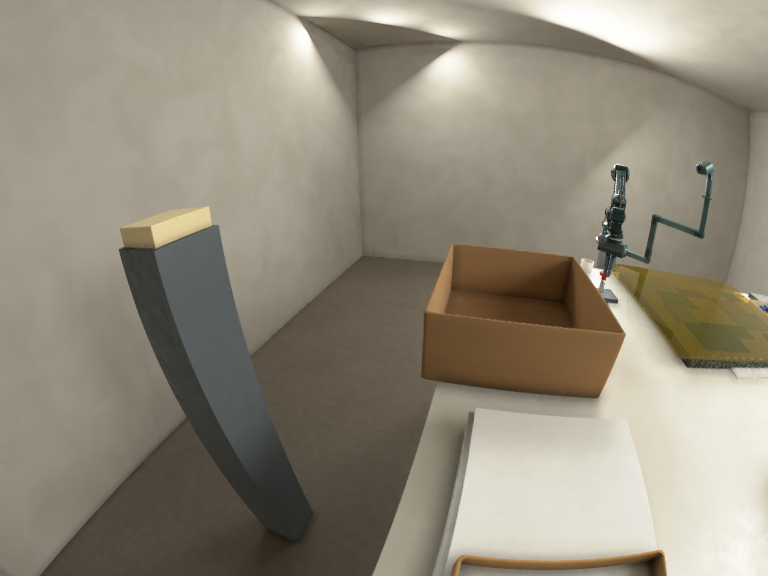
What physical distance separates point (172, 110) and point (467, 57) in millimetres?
2884

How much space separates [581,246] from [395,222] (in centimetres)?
222.9

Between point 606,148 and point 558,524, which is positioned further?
point 606,148

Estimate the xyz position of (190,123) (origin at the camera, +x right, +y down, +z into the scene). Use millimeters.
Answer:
(-1043, -887, 1276)

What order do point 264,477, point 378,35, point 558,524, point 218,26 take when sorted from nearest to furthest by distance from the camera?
point 558,524 < point 264,477 < point 218,26 < point 378,35

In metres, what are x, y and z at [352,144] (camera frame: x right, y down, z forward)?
(-0.357, -1.628, 3.243)

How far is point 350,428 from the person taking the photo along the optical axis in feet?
4.893

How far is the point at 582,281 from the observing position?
0.799m

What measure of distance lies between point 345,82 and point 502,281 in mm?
2957

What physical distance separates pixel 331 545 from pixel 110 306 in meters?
1.387

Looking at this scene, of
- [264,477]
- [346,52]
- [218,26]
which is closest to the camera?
[264,477]

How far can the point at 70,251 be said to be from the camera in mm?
790

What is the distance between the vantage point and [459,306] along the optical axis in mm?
991

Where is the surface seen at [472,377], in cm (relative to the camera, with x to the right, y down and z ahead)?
(19.6, 19.8, 64.7)

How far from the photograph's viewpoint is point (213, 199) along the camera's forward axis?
1.570 metres

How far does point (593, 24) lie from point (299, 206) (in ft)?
9.933

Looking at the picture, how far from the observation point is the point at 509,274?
101.7 cm

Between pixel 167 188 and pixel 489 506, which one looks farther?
pixel 167 188

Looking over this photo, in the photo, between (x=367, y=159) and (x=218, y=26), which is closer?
(x=218, y=26)

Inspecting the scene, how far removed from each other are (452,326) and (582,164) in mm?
3184

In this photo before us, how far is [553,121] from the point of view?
101.81 inches

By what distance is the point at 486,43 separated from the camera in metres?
2.436

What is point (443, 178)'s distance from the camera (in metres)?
3.244
